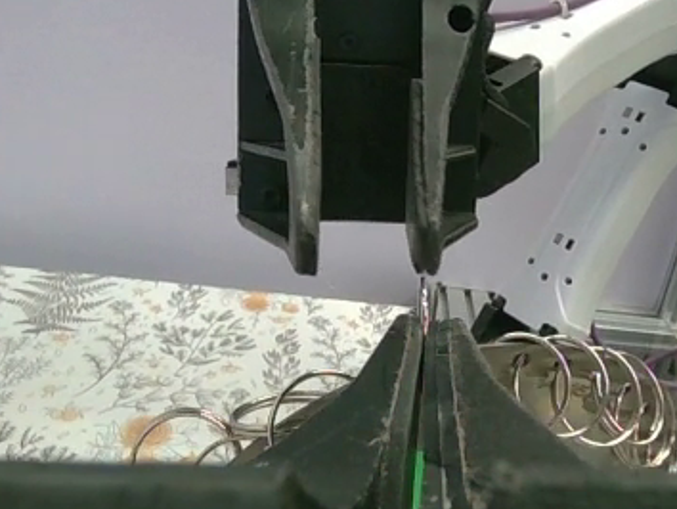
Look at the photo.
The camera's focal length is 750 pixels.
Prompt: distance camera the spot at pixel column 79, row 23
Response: 30.8 inches

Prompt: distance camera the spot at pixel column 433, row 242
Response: 6.6 inches

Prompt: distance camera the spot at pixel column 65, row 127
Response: 32.7 inches

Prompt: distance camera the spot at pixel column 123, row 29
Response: 30.7 inches

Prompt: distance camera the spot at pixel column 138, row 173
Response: 33.3 inches

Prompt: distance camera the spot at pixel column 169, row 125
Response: 32.3 inches

